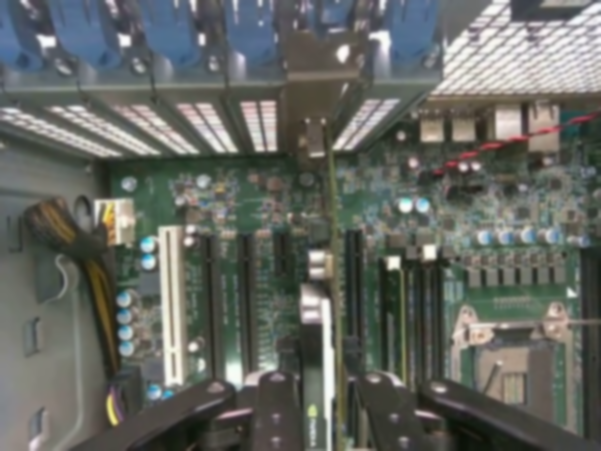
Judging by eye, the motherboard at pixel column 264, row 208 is 211 mm from the camera.
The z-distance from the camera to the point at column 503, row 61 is 142 mm.
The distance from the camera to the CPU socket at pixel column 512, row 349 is 218 mm.
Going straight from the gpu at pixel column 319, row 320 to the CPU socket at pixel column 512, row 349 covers 148 mm.
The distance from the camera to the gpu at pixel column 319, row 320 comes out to 138 mm.
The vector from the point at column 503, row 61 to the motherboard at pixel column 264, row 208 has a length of 132 mm.
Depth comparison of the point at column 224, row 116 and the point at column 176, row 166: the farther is the point at column 176, row 166.
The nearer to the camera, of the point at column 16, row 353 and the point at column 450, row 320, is the point at column 16, row 353.
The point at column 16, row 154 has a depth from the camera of 143 mm.
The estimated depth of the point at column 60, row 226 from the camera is 141 mm.
